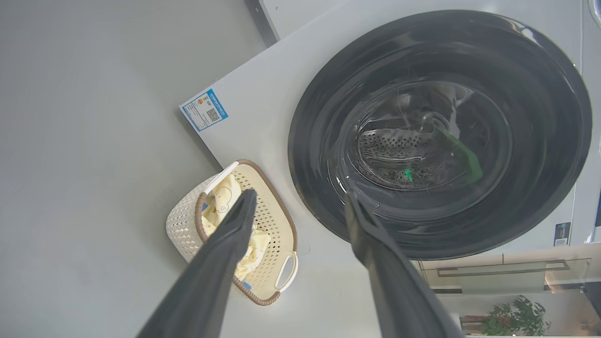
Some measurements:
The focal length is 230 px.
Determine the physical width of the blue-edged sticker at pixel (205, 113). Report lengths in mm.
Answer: about 66 millimetres
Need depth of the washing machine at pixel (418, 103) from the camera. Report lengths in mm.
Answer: about 411 millimetres
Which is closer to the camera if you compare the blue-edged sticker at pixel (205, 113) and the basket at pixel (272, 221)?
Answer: the blue-edged sticker
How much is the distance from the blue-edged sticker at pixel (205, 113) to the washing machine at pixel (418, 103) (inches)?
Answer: about 17.1 inches
